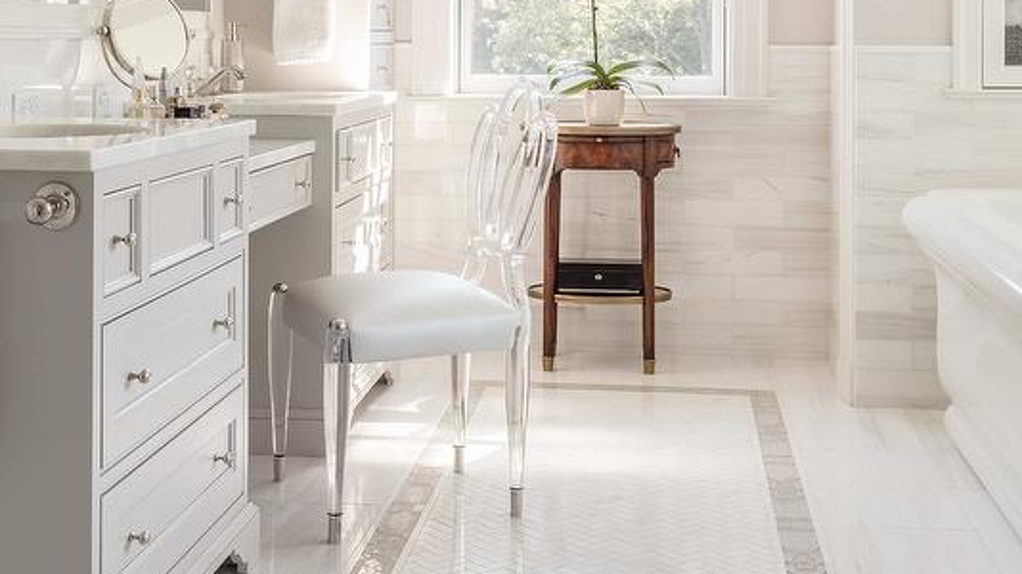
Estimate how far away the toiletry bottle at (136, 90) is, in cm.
347.1
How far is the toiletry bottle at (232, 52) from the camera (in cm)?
486.7
